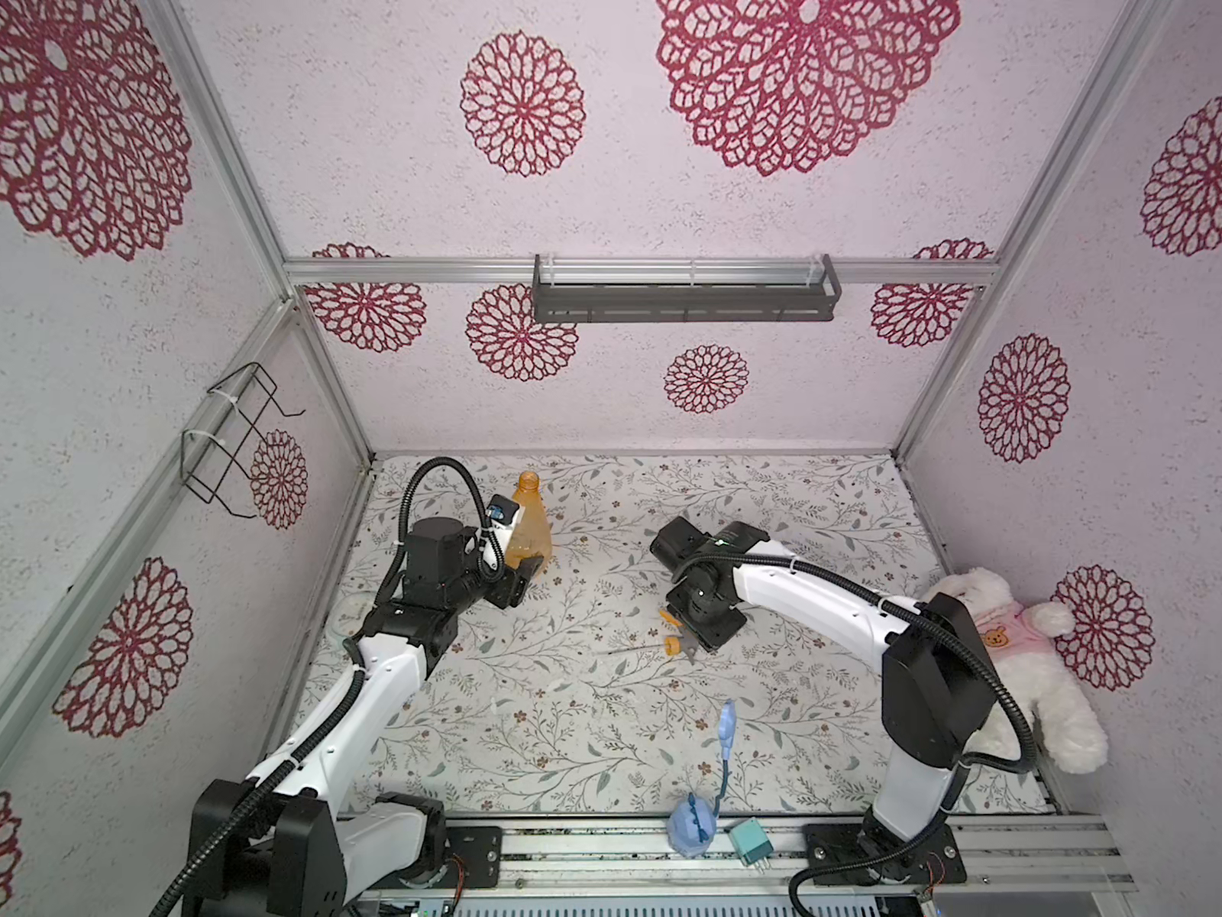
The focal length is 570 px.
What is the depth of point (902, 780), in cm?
58.8
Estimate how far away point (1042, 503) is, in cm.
90.1
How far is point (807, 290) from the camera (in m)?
0.945
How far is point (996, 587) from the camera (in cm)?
91.3
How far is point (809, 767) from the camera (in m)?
0.832
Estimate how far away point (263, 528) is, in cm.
93.2
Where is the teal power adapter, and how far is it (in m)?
(754, 847), 0.743 m
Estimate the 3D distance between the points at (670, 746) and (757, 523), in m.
0.469
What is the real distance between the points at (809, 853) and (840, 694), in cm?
24.4
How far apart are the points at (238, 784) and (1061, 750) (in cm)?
95.5
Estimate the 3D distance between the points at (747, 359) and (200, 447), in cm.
90.7
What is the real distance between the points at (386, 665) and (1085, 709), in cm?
91.1
